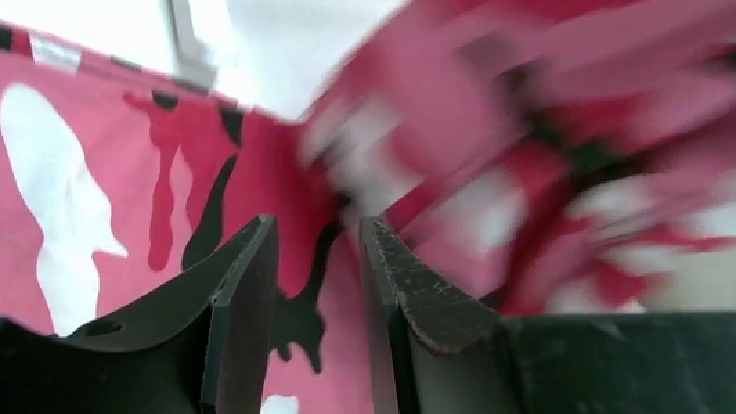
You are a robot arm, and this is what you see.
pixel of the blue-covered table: Not found
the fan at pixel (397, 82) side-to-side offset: Can't see any fan
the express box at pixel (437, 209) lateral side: Can't see any express box
